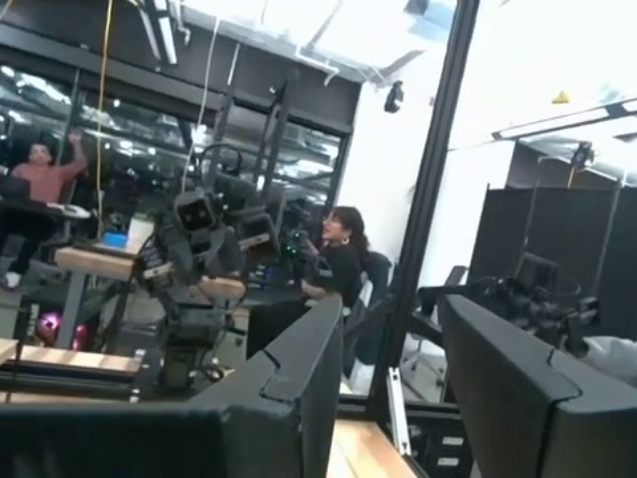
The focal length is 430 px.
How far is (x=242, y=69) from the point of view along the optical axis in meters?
3.85

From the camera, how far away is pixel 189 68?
3.79 metres

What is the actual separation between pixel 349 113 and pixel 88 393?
375.6 cm

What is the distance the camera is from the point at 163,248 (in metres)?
0.58

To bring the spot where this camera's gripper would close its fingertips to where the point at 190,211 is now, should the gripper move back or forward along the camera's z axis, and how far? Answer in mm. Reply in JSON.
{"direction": "forward", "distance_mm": 485}

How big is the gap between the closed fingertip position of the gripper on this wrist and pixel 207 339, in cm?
64.9

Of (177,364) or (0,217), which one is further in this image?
(0,217)

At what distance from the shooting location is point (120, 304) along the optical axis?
9.634 feet

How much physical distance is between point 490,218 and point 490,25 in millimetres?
1465

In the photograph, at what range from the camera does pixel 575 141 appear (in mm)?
3930

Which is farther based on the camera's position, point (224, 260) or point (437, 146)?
point (437, 146)

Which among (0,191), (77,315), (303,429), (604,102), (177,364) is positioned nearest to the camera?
(303,429)

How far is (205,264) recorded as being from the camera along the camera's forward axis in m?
0.57

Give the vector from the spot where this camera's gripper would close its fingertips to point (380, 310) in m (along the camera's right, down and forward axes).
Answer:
(0.093, 0.109, 0.669)

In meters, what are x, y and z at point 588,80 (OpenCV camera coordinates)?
(2.089, -1.231, 3.140)

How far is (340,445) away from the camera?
0.69m

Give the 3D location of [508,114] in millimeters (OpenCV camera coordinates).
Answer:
(1773, -1156, 3857)

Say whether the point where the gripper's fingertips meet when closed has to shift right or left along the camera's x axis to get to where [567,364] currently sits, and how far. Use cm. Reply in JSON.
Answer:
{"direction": "right", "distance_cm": 2.0}

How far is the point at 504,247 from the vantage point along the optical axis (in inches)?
120.25

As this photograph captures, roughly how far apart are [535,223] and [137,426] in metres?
3.16

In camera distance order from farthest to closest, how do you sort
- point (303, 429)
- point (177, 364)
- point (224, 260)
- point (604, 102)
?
point (604, 102)
point (177, 364)
point (224, 260)
point (303, 429)

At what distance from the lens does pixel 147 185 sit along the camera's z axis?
3722 millimetres

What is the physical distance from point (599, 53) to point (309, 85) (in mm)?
2388

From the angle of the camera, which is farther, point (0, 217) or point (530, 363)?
point (0, 217)

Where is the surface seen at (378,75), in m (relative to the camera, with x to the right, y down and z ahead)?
(0.580, -1.562, 4.071)

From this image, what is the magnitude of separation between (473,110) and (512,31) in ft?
3.21

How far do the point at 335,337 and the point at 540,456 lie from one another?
41 mm
